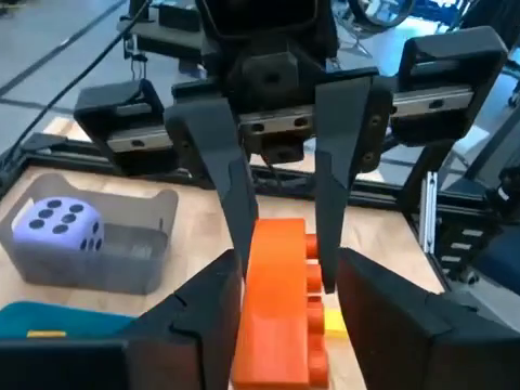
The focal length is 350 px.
is the purple die close enough for the fingertips if they can only reach 68cm?
Answer:
yes
The purple die doesn't move. Which way, right or left, does the grey tray near (x=139, y=265) need to travel in the image to reach it?
Answer:
left
Left or right: which way does the grey tray near (x=139, y=265) travel to reach the teal tray near (x=24, y=319) in this shot?
Answer:
left
